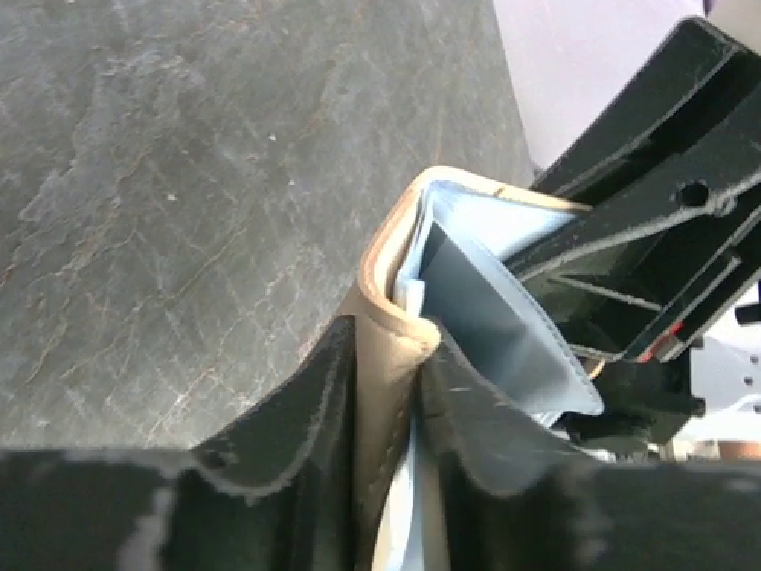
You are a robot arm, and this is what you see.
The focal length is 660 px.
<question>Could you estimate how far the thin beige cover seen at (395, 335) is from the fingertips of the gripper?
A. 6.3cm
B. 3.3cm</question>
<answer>B</answer>
